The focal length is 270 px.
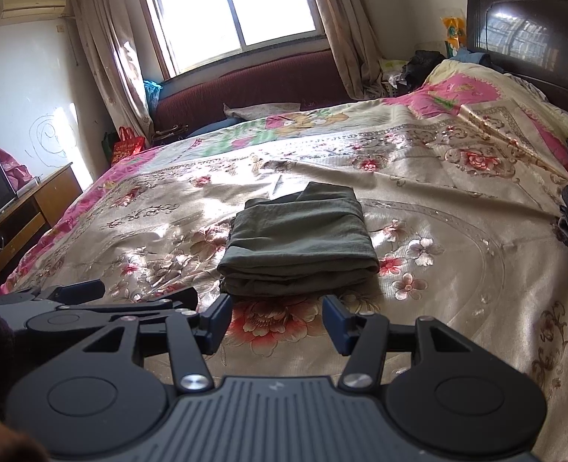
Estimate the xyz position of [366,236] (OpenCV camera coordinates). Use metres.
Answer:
(0.106, 0.007, 0.345)

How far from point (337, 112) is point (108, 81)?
2.167 meters

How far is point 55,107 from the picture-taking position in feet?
5.152

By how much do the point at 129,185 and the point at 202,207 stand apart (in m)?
0.454

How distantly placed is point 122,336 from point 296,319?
243 mm

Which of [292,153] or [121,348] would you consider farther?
[292,153]

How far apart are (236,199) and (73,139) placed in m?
2.248

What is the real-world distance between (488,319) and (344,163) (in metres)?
0.466

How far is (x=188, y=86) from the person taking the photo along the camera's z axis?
2.115 metres

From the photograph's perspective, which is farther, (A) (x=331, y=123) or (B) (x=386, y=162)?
(A) (x=331, y=123)

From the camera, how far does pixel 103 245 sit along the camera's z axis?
0.516m

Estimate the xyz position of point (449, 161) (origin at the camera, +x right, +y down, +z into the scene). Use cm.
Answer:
(37.4, -15.6, 53.2)

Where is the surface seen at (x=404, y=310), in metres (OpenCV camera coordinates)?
(0.130, 0.085, 0.269)

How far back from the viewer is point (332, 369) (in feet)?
0.780

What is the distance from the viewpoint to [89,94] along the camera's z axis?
1.957 metres

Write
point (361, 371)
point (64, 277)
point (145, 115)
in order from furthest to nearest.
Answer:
point (145, 115) → point (64, 277) → point (361, 371)

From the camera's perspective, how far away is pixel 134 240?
518 millimetres

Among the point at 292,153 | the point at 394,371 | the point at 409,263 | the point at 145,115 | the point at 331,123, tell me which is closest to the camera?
the point at 394,371

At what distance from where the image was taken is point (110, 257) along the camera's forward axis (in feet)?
1.557

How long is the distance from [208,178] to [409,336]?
0.699 meters

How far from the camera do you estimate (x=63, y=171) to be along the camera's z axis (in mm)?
1263

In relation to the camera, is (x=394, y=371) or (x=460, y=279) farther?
(x=460, y=279)

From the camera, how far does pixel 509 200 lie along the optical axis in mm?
348
